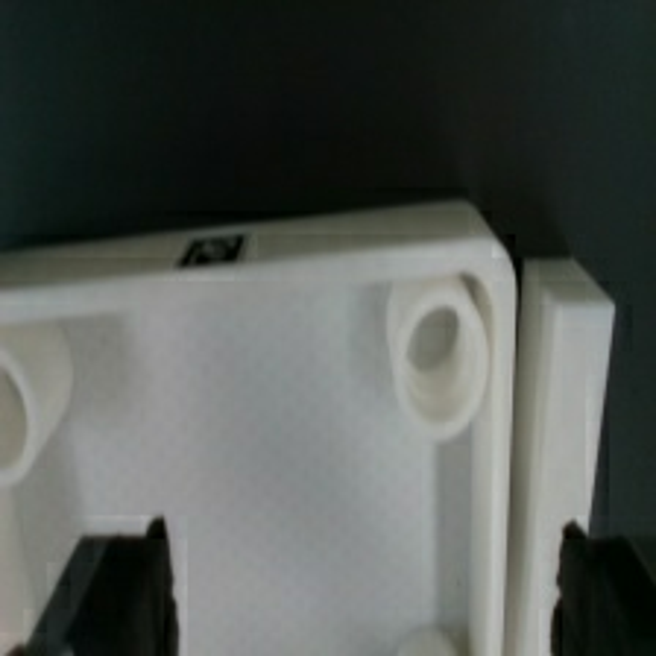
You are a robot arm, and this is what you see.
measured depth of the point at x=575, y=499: 178mm
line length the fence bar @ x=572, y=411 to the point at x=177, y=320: 154mm
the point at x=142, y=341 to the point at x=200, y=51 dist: 71mm
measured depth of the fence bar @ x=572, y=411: 171mm
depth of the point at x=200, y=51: 171mm
